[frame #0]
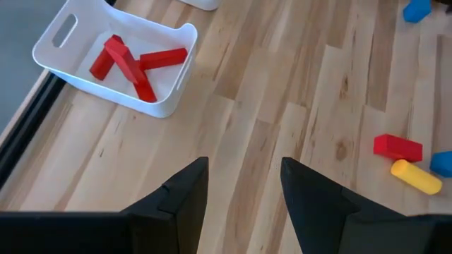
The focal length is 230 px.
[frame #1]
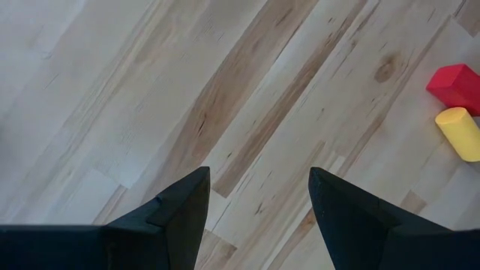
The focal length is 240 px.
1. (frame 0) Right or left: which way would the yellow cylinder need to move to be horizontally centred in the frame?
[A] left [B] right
[A]
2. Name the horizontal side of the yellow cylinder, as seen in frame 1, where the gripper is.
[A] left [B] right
[A]
